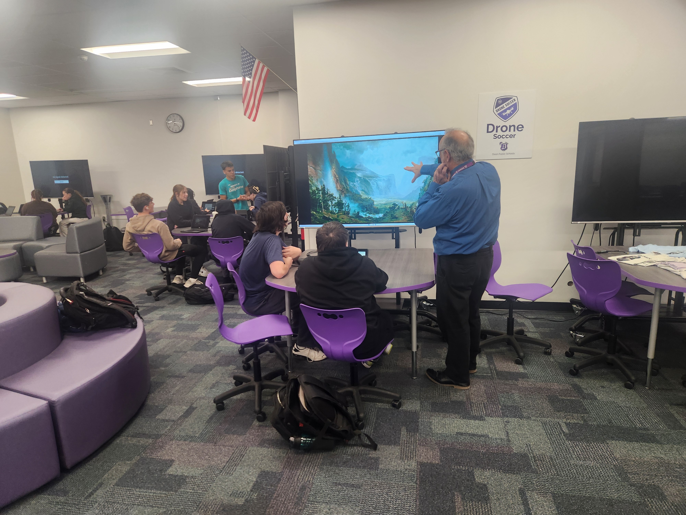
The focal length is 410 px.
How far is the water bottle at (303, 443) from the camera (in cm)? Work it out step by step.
Endpoints: (288, 439), (314, 441)
Actual size: about 13.8 cm
Size in the image = sqrt((314 - 288)^2 + (441 - 439)^2) = 26 px
Distance from the camera = focal length * actual size / size in the image = 410 * 13.8 / 26 = 217.6 cm
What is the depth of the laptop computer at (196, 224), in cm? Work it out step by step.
Endpoints: (184, 230), (208, 229)
Actual size: about 30.1 cm
Size in the image = sqrt((208 - 184)^2 + (230 - 229)^2) = 24 px
Distance from the camera = focal length * actual size / size in the image = 410 * 30.1 / 24 = 514.2 cm
